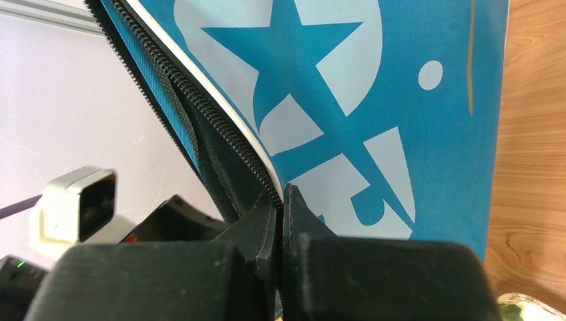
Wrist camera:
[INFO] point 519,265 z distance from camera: 26.1 centimetres.
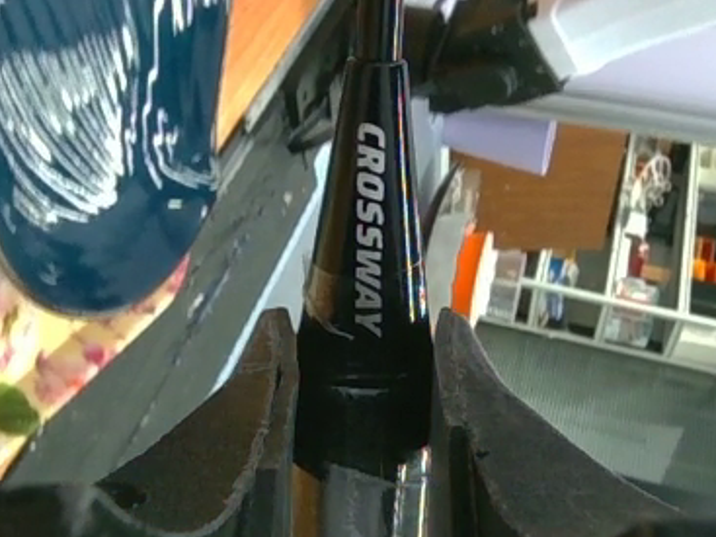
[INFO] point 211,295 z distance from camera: 45.7 centimetres.
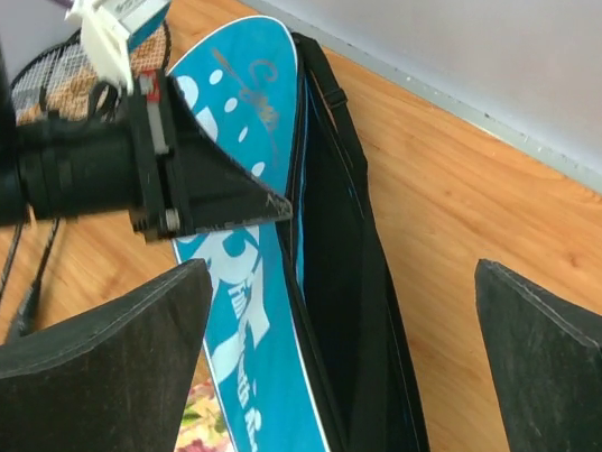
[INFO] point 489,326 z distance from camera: 13.0 centimetres.
